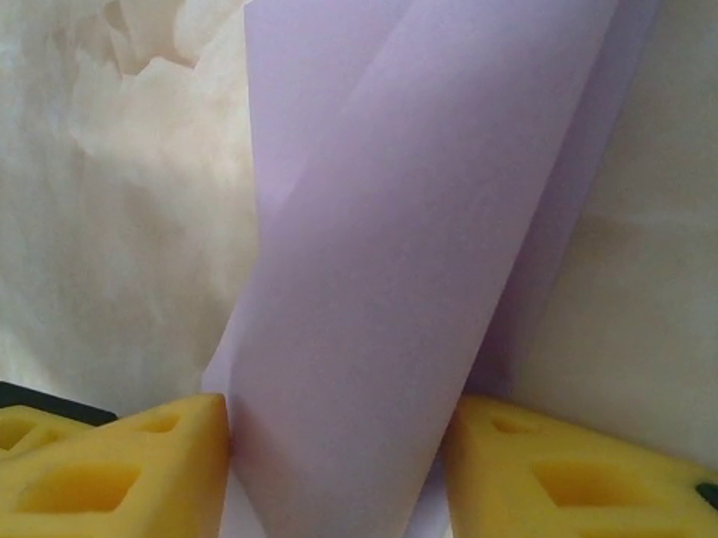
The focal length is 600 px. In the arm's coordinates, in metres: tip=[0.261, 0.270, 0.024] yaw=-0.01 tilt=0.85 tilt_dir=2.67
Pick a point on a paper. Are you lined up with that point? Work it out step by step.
Paper: at (432, 107)
Going straight down, the gripper lands at: (339, 425)
Error right in the picture ~ 0.017 m
Error up in the picture ~ 0.048 m
Picture right, in the arm's axes = (cos(yaw), sin(yaw)) = (cos(-0.01), sin(-0.01)) = (1.000, -0.010)
Picture up, in the arm's axes = (-sin(yaw), cos(yaw)) = (0.010, 1.000)
Move = error right * picture right + error up * picture up = 0.017 * (1.000, -0.010) + 0.048 * (0.010, 1.000) = (0.017, 0.048) m
New position = tip + move = (0.261, 0.270) + (0.017, 0.048) = (0.278, 0.318) m
Distance to move = sqrt(0.017**2 + 0.048**2) = 0.051 m
Lined up (within 0.02 m)? 0.051 >= 0.02, so no
